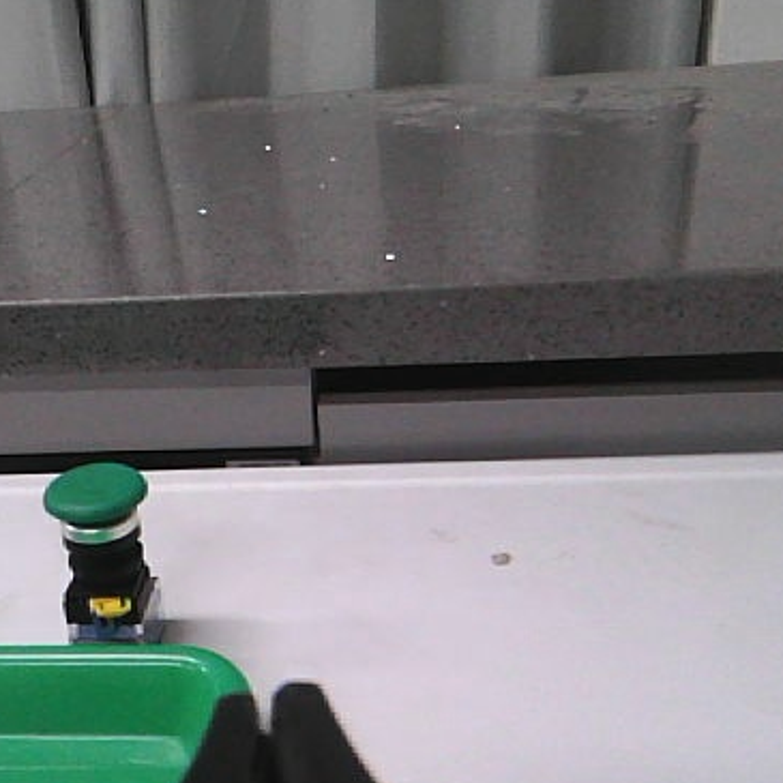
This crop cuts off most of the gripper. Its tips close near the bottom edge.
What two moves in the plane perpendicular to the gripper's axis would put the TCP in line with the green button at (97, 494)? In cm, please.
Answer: Left 6.4 centimeters, then down 6.8 centimeters.
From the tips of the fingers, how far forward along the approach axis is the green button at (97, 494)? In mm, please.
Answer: About 259 millimeters.
